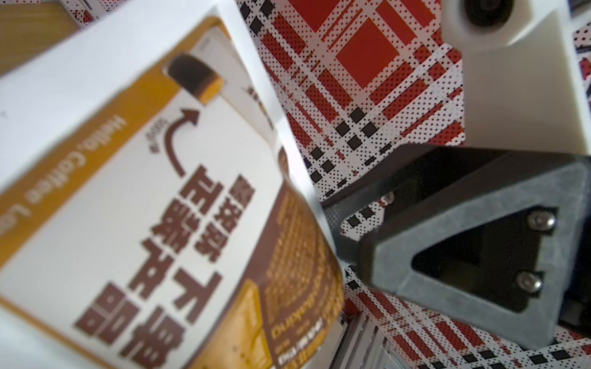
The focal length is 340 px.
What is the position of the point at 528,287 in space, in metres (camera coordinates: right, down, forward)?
(0.082, 0.035, 0.133)

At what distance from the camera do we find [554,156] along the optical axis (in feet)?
0.430

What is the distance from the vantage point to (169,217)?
5.9 centimetres

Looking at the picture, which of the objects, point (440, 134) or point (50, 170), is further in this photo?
point (440, 134)

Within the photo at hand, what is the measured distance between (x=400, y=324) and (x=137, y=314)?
76.2 centimetres

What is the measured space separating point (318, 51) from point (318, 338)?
553 millimetres

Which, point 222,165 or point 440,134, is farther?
point 440,134

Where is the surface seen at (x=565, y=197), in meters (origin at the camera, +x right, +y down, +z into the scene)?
(0.086, 0.005, 0.125)

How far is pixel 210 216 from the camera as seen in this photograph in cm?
6.4

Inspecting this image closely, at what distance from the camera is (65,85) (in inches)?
2.27

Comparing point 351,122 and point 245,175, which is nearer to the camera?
point 245,175

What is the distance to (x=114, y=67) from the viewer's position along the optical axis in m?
0.066

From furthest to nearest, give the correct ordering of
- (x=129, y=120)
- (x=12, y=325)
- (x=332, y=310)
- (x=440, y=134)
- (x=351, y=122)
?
(x=351, y=122) → (x=440, y=134) → (x=332, y=310) → (x=129, y=120) → (x=12, y=325)

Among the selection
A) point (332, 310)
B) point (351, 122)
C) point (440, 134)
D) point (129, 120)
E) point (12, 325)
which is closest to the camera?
point (12, 325)

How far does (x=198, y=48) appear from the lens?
8.2 centimetres

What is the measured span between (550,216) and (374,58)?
471 millimetres

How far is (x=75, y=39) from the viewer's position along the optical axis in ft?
0.201

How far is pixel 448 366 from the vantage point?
72.1 centimetres

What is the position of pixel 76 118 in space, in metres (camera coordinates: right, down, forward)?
(-0.039, -0.011, 0.058)

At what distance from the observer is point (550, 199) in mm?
126
